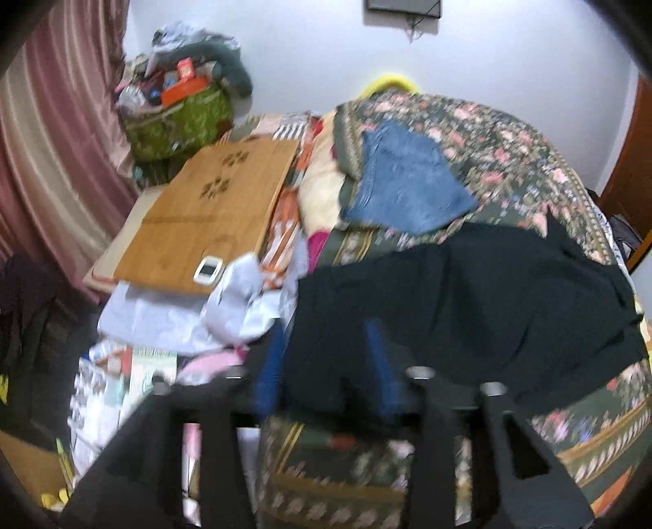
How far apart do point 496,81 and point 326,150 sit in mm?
1371

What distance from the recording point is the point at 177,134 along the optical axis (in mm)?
1049

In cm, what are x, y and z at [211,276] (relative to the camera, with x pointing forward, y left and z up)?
(35.9, 18.0, -2.1)

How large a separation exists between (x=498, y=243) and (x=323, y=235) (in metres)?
0.246

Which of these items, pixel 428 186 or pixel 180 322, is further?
pixel 428 186

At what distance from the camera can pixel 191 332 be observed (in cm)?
39.5

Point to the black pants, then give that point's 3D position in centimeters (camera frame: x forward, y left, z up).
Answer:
(469, 309), at (20.9, -13.5, -4.5)

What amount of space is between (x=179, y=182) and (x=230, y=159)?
15.3cm

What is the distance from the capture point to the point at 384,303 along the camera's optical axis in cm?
25.2

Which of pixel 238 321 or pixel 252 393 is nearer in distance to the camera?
pixel 252 393

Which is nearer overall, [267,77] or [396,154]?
[396,154]

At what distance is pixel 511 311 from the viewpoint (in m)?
0.185

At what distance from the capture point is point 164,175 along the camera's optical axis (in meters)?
1.340

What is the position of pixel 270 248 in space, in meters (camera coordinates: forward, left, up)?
(0.462, 0.107, 0.026)

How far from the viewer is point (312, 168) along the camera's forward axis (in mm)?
561

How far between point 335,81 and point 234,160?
3.362 ft

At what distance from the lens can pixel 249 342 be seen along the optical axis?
341 mm

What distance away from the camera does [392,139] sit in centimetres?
50.5
